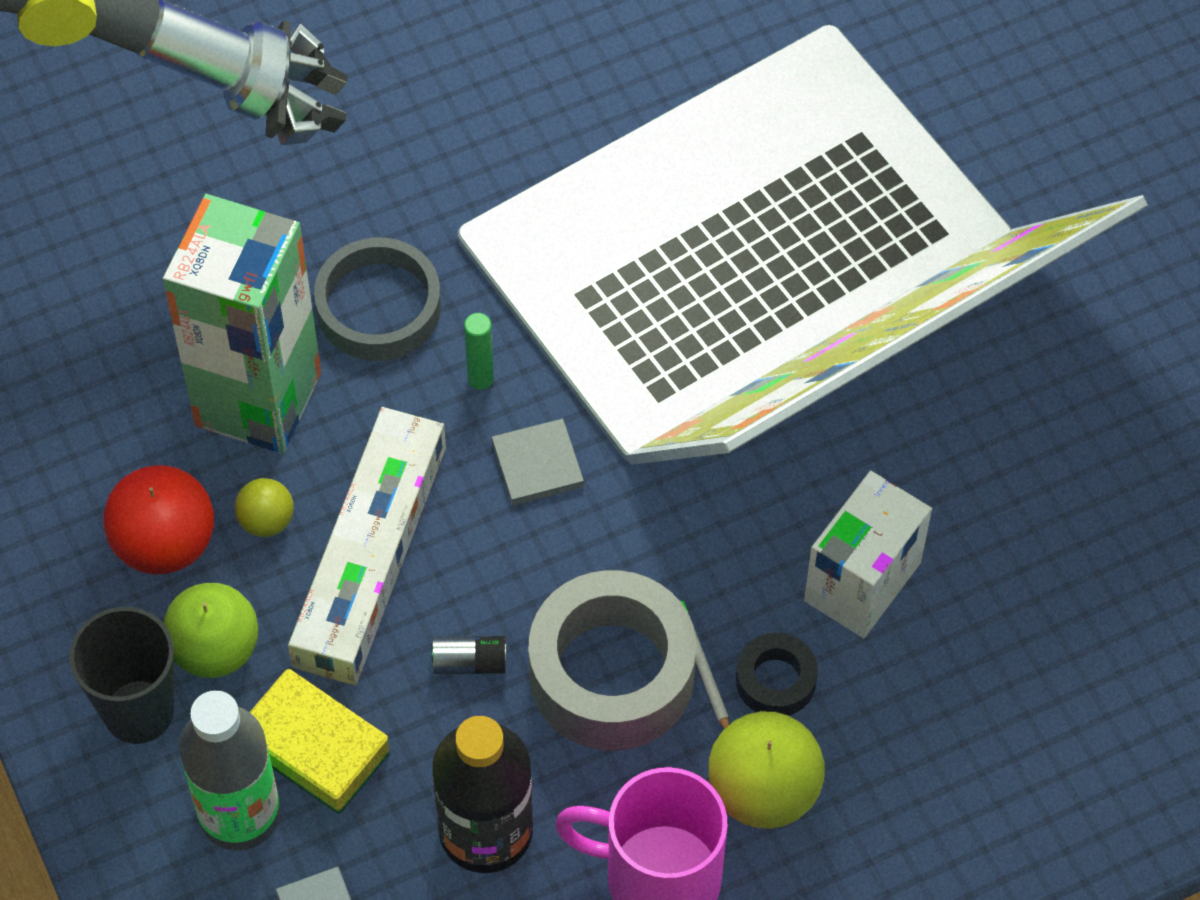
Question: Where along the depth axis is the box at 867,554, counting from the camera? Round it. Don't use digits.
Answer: Two hundred fifteen centimetres.

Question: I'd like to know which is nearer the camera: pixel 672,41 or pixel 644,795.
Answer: Pixel 644,795.

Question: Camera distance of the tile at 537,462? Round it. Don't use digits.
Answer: Two hundred twenty-seven centimetres.

